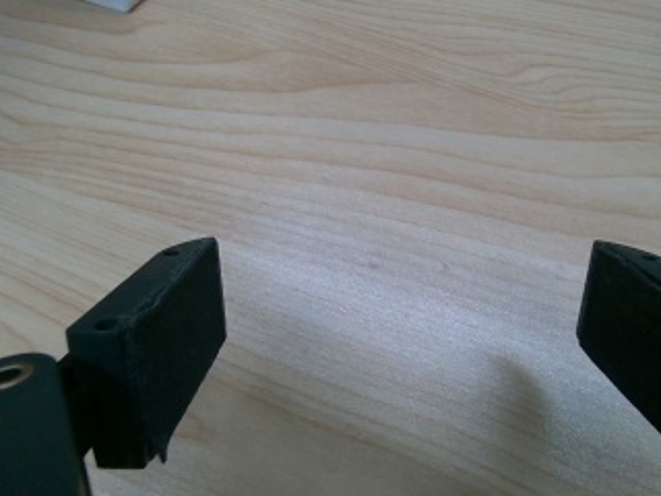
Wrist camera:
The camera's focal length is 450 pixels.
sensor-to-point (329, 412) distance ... 10.9 cm
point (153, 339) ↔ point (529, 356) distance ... 9.0 cm
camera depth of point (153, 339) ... 7.1 cm
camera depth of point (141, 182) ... 14.7 cm
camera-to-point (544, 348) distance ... 11.4 cm
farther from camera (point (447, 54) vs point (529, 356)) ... point (447, 54)
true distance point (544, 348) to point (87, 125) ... 16.3 cm
